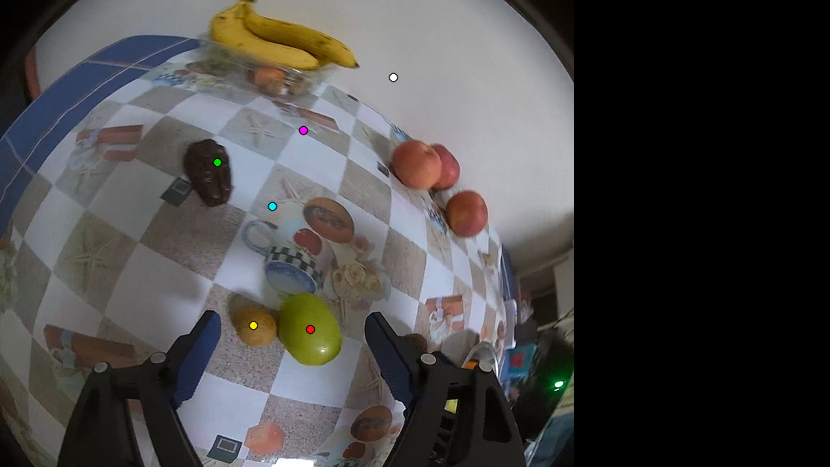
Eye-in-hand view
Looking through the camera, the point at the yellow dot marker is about 132 millimetres away.
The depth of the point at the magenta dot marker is 229 millimetres.
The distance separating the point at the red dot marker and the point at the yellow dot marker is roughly 35 millimetres.
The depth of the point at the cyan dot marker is 184 millimetres.
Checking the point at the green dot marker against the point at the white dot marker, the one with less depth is the point at the green dot marker.
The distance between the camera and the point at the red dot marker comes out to 129 millimetres.
